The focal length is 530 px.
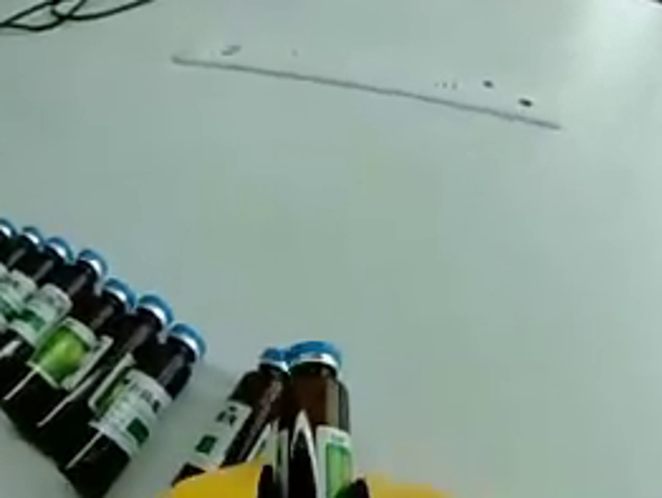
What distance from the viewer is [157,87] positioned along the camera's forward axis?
0.359 meters

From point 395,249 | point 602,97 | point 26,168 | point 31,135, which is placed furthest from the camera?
point 602,97

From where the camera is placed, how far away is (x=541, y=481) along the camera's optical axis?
0.530 ft

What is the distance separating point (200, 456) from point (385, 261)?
0.406 feet

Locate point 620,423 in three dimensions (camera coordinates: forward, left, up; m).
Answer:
(0.177, -0.111, -0.069)

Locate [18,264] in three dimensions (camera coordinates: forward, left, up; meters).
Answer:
(0.201, 0.133, -0.008)

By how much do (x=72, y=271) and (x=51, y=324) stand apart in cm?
2.8

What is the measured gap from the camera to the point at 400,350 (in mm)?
204

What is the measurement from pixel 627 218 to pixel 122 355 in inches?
10.51

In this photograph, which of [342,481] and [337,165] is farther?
[337,165]

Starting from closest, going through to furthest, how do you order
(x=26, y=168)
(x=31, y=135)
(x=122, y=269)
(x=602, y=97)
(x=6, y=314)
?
(x=6, y=314), (x=122, y=269), (x=26, y=168), (x=31, y=135), (x=602, y=97)

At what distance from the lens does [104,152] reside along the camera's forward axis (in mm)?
294

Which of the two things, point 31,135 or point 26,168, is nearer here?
point 26,168

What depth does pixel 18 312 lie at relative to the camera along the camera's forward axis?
0.183 meters

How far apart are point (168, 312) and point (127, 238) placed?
6.5 cm

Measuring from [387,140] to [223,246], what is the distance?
13.0 cm

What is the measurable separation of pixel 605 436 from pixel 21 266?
243mm

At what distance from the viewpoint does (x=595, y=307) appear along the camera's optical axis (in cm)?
22.2

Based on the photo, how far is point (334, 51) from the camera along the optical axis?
0.417m

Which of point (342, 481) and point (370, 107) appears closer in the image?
point (342, 481)

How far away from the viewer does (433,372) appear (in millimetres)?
196

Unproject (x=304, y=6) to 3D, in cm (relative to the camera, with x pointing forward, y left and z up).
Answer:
(50.9, 2.7, 24.9)

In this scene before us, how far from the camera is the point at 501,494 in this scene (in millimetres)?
159
